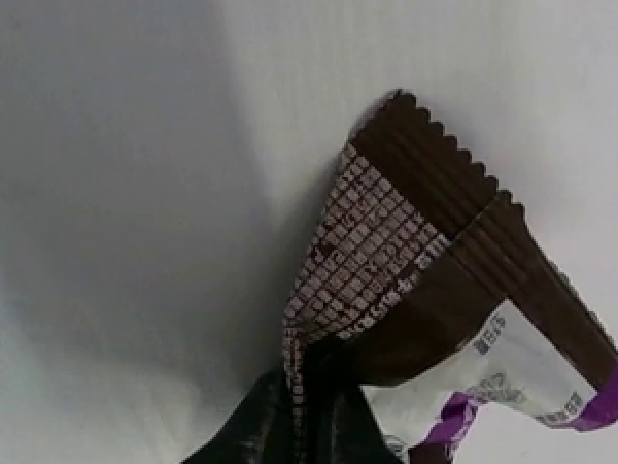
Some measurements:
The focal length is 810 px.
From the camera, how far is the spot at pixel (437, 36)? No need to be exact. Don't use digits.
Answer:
twelve centimetres
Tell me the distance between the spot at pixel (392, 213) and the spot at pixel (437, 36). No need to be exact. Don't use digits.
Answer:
three centimetres
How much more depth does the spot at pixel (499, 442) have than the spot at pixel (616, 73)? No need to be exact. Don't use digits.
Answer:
four centimetres
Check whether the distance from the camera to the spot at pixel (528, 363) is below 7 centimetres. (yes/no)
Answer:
no
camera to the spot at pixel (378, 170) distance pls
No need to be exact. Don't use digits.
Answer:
twelve centimetres
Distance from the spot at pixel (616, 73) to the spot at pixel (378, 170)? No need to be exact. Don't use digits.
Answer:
five centimetres
